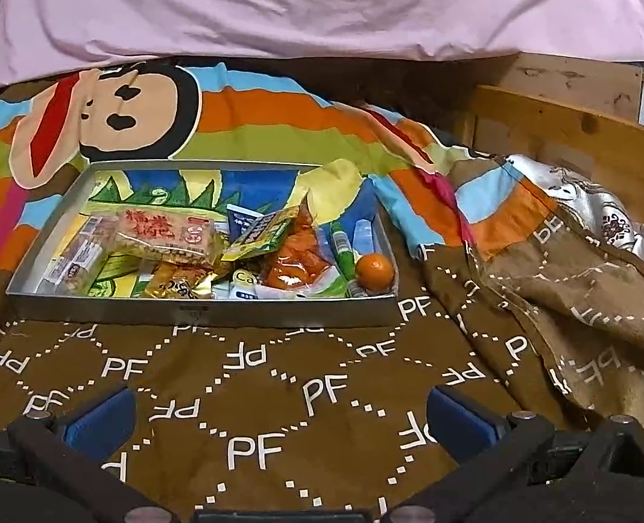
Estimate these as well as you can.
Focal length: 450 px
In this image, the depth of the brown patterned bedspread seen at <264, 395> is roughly 28.8 centimeters.
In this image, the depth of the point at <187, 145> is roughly 58.6 centimeters.
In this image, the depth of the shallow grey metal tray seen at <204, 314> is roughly 36.1 centimeters.
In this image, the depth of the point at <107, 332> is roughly 34.6 centimeters.
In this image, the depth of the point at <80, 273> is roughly 37.1 centimeters.
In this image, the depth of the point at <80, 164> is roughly 52.5 centimeters.
